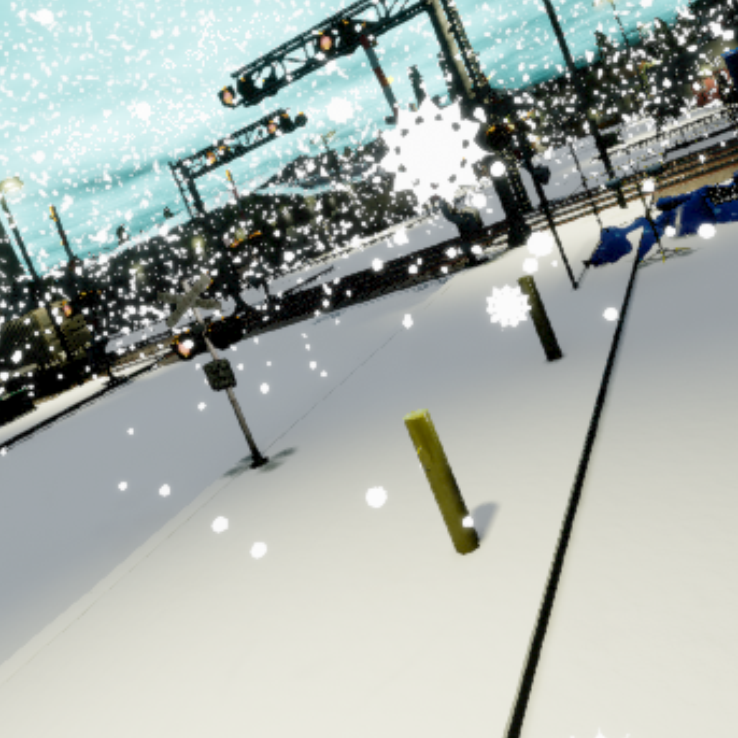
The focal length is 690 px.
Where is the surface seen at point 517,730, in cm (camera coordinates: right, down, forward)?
(79, 191, 416)

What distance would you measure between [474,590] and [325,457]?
4.24m

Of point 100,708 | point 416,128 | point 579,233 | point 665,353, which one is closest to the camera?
point 416,128

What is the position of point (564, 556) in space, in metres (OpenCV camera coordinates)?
(1.45, 1.34, 5.53)

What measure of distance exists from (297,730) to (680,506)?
317cm

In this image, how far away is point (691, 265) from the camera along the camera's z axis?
38.9 ft

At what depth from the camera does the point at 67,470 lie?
53.4ft

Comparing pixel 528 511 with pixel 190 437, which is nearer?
pixel 528 511

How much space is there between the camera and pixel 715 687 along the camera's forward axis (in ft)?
13.0

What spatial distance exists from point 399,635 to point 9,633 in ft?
18.9

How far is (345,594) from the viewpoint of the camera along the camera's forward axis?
591cm

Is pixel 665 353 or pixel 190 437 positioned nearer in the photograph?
pixel 665 353

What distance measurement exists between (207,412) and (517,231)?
10.7 metres

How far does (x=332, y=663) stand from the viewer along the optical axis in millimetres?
5136

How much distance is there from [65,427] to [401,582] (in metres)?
20.3

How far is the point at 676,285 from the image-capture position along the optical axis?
11.1m

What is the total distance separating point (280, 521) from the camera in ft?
25.7

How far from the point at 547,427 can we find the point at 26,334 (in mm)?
31994

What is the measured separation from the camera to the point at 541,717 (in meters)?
4.23

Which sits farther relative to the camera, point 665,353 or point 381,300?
point 381,300

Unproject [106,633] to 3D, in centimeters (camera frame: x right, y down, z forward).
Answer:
(-252, 244, 691)

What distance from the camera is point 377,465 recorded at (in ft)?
27.2

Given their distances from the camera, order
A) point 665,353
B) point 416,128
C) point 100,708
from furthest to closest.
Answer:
point 665,353 > point 100,708 > point 416,128
